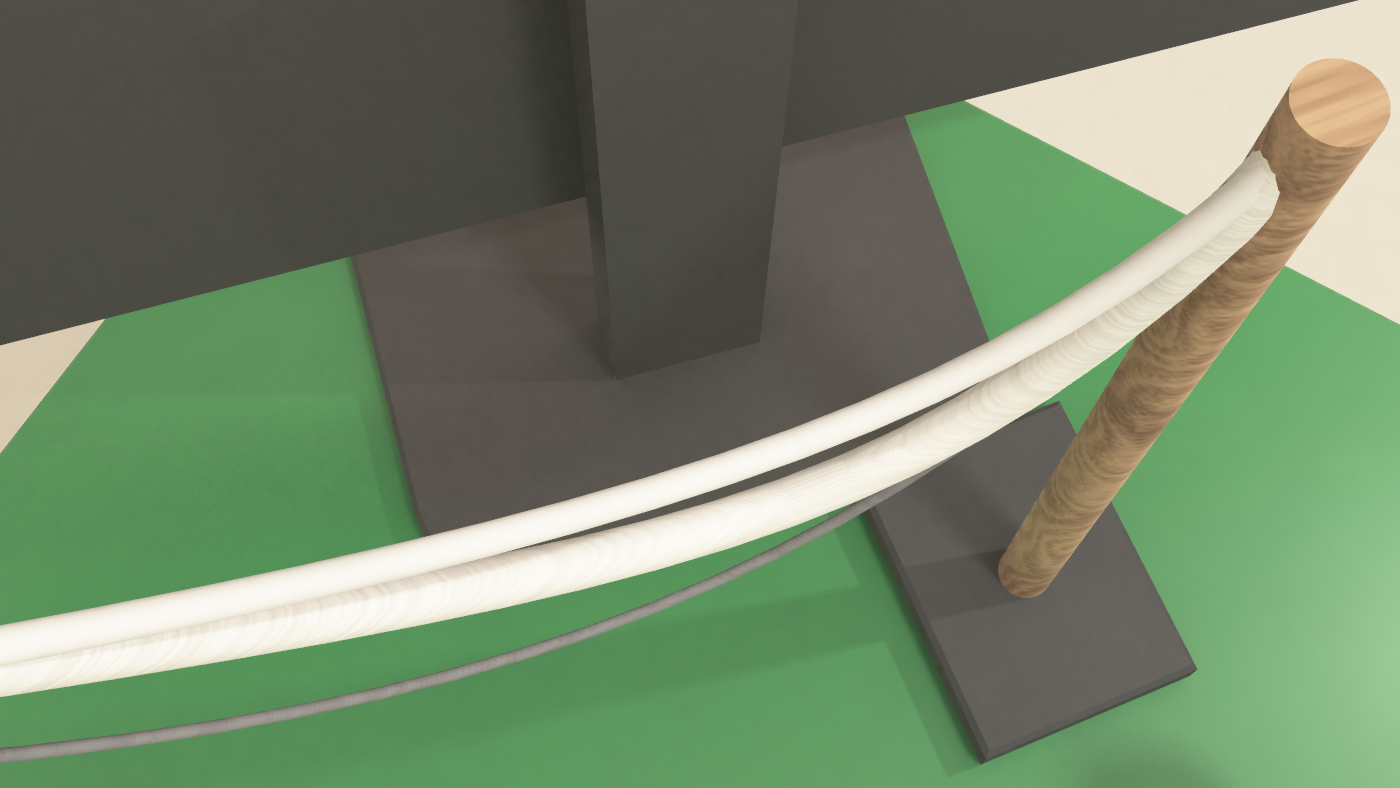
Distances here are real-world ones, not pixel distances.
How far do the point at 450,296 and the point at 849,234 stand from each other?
15.2cm

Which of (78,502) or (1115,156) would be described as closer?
(78,502)

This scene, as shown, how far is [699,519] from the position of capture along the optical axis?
42.2 cm

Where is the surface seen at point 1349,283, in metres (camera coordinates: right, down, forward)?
(0.599, -0.102, 1.689)

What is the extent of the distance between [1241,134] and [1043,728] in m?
1.244

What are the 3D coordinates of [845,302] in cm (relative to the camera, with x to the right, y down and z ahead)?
(5.4, -3.4, 68.2)

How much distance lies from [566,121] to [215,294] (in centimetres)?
21.2

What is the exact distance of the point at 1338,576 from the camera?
0.657 metres

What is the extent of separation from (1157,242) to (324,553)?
1.222 feet

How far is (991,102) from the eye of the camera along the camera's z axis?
175.2 cm

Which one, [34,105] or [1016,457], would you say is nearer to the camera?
[34,105]

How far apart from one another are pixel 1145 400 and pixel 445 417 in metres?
0.289

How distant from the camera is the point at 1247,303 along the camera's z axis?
0.401m

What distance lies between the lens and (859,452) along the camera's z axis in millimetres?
433

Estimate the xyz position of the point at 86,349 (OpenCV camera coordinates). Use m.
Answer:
(-0.229, -0.017, 0.682)

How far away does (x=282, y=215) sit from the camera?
1.784ft

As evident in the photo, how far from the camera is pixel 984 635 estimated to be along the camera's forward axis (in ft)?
2.074

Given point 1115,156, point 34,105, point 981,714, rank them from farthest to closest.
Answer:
point 1115,156 → point 981,714 → point 34,105

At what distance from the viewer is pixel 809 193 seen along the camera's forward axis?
698 millimetres

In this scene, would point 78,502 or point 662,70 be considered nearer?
point 662,70

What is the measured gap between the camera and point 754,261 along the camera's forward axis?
607mm

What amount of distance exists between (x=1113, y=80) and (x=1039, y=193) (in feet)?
3.635

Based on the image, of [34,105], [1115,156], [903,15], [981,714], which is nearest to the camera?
[34,105]
